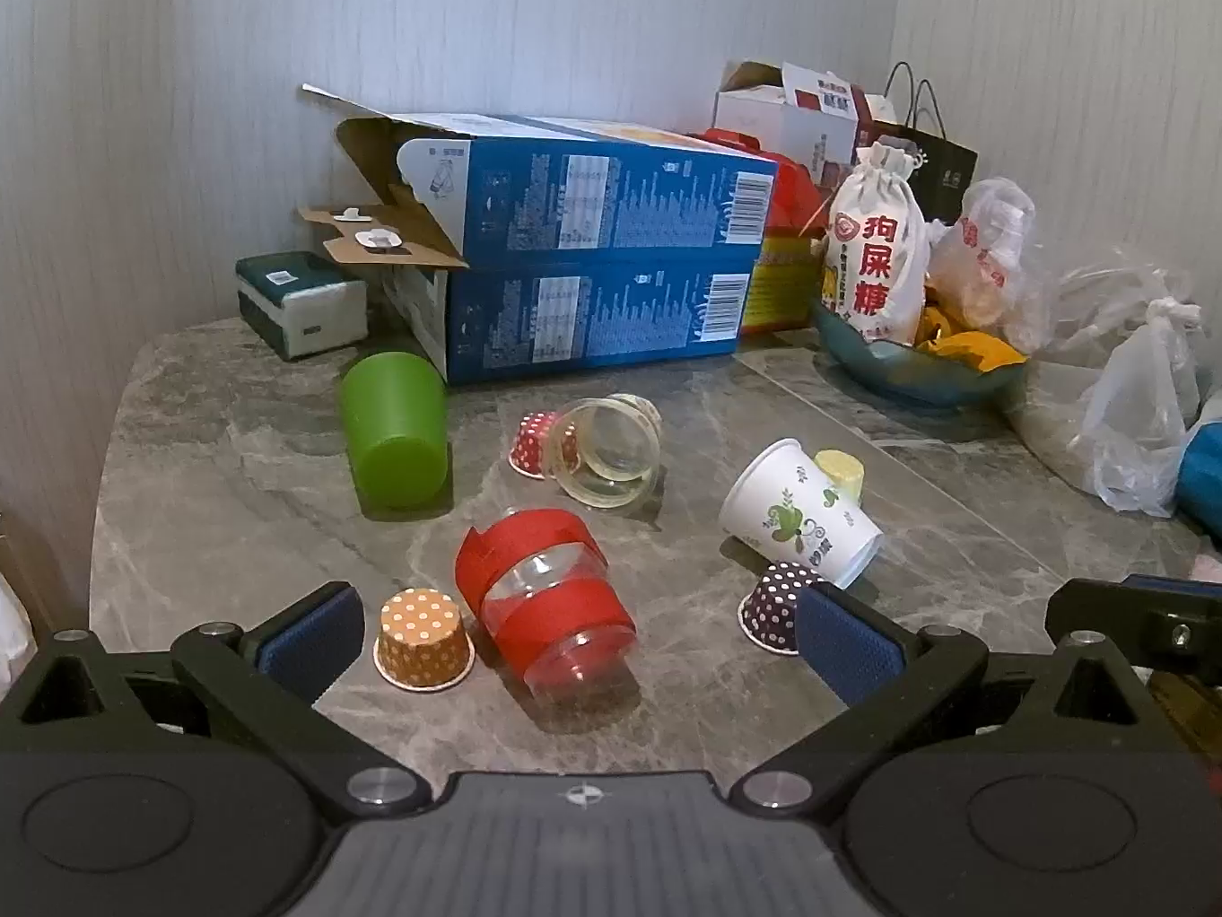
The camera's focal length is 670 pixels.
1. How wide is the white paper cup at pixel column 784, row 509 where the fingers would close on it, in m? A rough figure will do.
Somewhere near 0.06 m.
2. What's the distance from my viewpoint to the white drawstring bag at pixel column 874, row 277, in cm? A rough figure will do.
About 57 cm.
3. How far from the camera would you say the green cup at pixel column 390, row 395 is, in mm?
Around 403 mm.
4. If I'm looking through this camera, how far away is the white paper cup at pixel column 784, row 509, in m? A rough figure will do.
That's 0.36 m.
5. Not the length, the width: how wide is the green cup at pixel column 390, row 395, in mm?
That'd be about 63 mm.
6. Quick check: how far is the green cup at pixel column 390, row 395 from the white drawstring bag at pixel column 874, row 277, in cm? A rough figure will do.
It comes to 44 cm.
